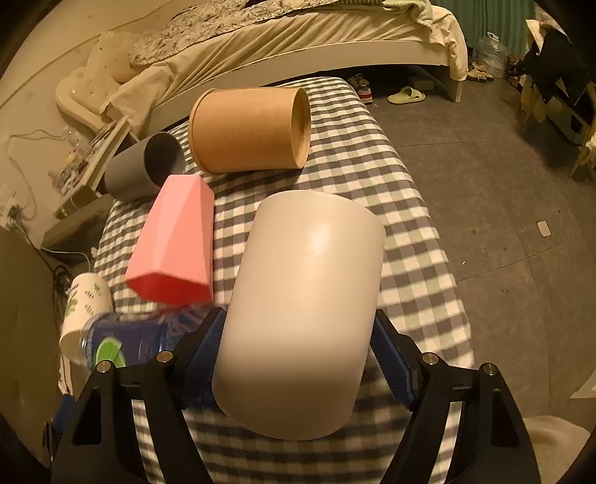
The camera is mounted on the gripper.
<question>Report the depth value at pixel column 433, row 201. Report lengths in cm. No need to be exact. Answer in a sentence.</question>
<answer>Pixel column 433, row 201 sits about 70 cm away.</answer>
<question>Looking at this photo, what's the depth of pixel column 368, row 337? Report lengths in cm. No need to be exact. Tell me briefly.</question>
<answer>Maybe 9 cm.</answer>
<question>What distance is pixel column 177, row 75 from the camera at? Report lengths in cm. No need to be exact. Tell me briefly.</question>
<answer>73 cm or so.</answer>
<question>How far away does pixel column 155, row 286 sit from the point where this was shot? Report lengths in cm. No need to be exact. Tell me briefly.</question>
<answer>12 cm from the camera.</answer>
